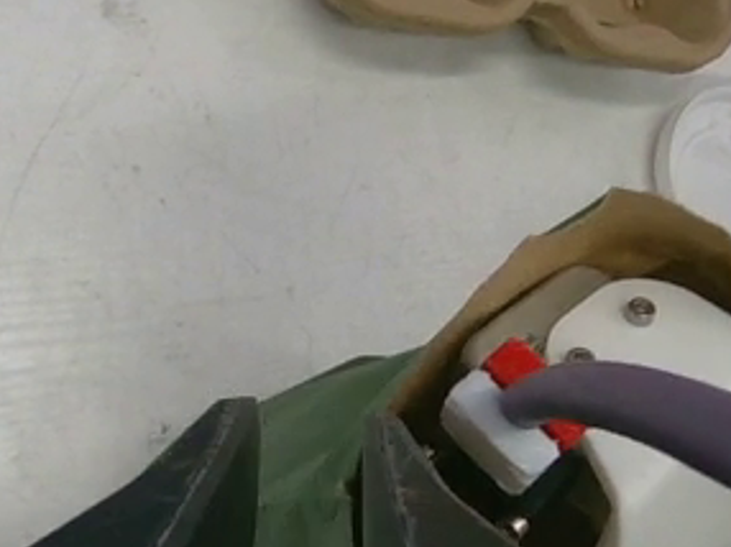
### Estimate how far from the lens the spot at 21,93 is.
39.5 cm

### Looking at this photo, would you say the spot at 481,338 is nearer to the camera than the spot at 609,52?
Yep

### What's the camera-distance offset of the spot at 256,290 beyond the spot at 486,356?
23.9 cm

### i need the depth for the spot at 504,313
18.9 cm

### Not the pixel distance, the real one: how far is the spot at 21,93 from the spot at 481,338?
27.6 cm

### In the actual world, the spot at 256,290 is how far from the spot at 609,52?
18.7 cm

